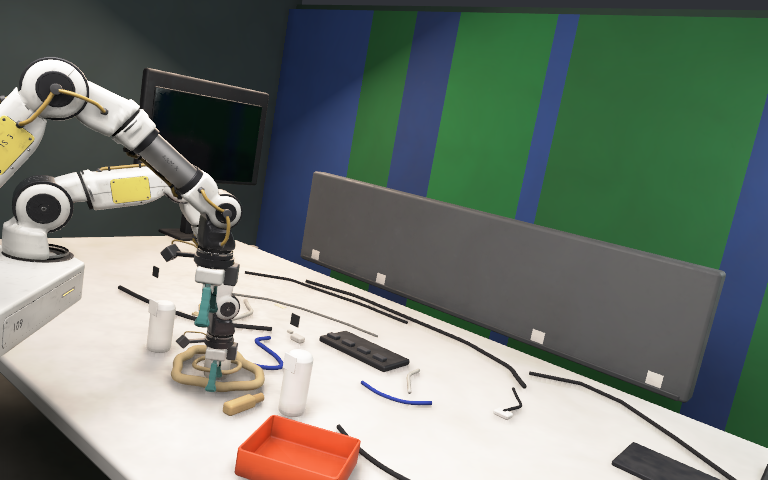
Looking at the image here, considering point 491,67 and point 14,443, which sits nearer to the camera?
point 14,443

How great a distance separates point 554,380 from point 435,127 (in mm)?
2072

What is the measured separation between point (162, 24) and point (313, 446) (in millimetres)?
3339

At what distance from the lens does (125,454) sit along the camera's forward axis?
1.26 meters

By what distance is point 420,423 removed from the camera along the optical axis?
1.64 metres

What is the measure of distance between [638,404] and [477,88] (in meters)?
2.15

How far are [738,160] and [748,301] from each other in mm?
643

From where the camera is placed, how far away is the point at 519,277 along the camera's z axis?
2.52 m

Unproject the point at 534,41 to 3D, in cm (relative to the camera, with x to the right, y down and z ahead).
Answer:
(83.6, -110.2, 339.3)

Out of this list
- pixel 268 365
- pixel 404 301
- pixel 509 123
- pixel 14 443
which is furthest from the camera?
pixel 404 301

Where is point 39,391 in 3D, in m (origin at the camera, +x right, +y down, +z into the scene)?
(-0.821, 0.361, 1.456)

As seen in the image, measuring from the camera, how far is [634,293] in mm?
2238

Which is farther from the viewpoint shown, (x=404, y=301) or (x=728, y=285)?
(x=404, y=301)

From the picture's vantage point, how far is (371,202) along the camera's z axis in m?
3.01

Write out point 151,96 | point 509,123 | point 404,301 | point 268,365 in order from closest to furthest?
point 268,365
point 151,96
point 509,123
point 404,301

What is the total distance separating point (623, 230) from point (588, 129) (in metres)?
0.56

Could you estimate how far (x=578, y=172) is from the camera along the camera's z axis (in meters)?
3.25

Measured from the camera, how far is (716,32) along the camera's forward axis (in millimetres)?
2832

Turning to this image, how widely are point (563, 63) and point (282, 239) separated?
8.043ft

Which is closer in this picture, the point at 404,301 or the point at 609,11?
the point at 609,11

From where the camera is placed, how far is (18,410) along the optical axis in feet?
8.80

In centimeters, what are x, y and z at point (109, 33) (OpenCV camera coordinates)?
(-164.0, -123.4, 365.1)

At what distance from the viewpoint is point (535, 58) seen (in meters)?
3.39
